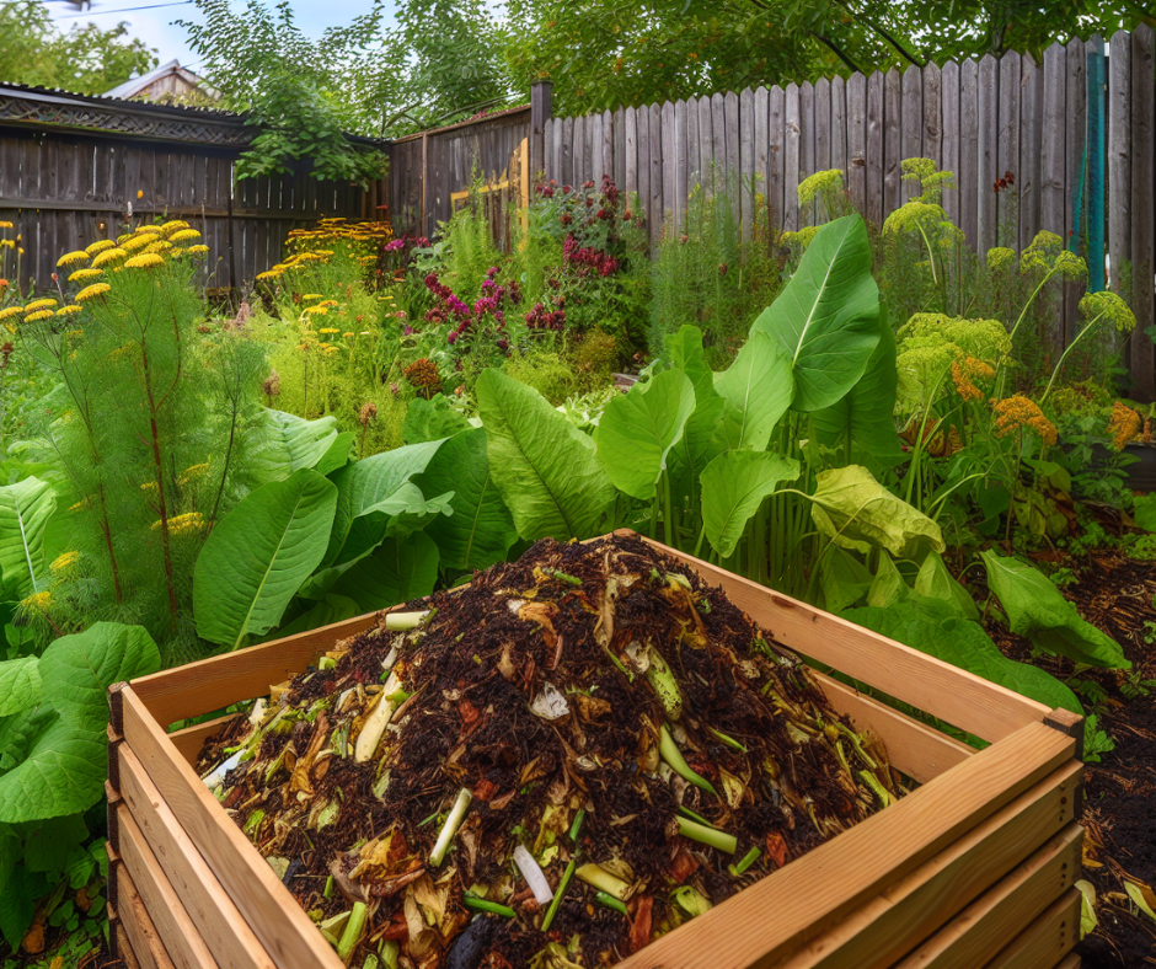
* **viewer distance to the wooden plank seen at (879,659) (centimetres):** 230
* **farther one between the spot at (146,584) and the spot at (482,756):** spot at (146,584)
* **camera-to-large green leaf seen at (964,649) distance (centimetres):** 244
* **point-to-point distance the wooden plank seen at (879,659)–the large green leaf seen at (964,649) (centimetres):** 25
* **the spot at (52,680) range from camera (centimetres):** 241
* **measured distance the spot at (52,680) to the spot at (146,584) (centimetres):** 28
* **the spot at (98,401) camera depth (centimetres):** 250
